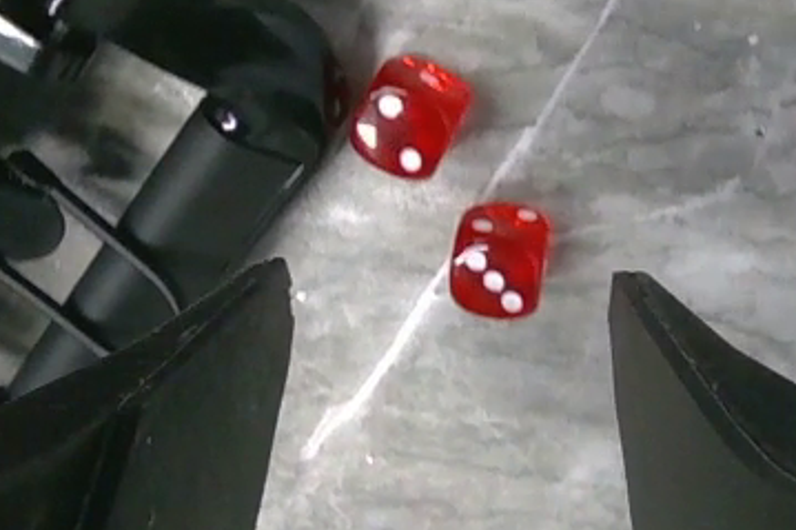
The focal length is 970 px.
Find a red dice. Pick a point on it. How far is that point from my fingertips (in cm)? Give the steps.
Where the fingertips would meet: at (445, 287), depth: about 14.9 cm
Red dice: at (415, 103), depth: about 18.0 cm
Forward = object depth - fingertip depth = 18.0 - 14.9 = 3.1 cm
Right of the fingertips: about -0.7 cm
Down from the fingertips: about -3.0 cm
Distance = sqrt(forward^2 + right^2 + down^2) = sqrt(3.1^2 + (-0.7)^2 + (-3.0)^2) = 4.4 cm
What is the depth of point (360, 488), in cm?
22.9
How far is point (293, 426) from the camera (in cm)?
22.6
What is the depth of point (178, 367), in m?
0.10
